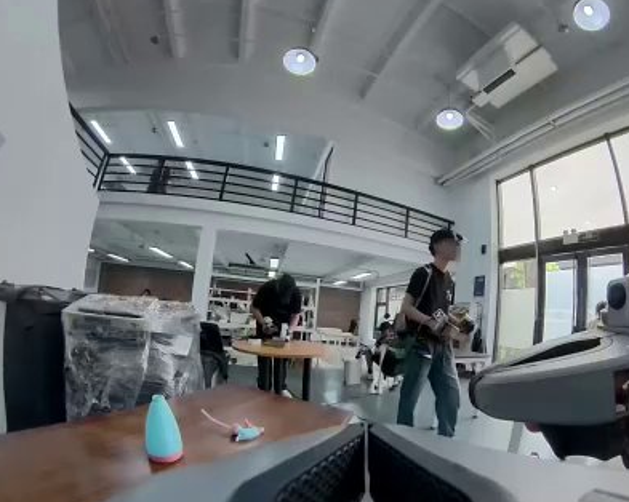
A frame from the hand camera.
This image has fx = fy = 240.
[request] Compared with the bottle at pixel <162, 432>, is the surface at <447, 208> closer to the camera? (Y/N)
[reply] N
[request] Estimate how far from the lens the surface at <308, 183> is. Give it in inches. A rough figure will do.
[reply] 180 inches
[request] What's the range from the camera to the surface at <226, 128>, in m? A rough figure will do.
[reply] 4.69 metres
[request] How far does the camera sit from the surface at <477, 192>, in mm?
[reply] 4506 millimetres
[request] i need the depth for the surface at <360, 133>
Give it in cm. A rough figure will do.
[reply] 489 centimetres
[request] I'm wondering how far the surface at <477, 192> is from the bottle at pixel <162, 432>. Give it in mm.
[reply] 5829 millimetres
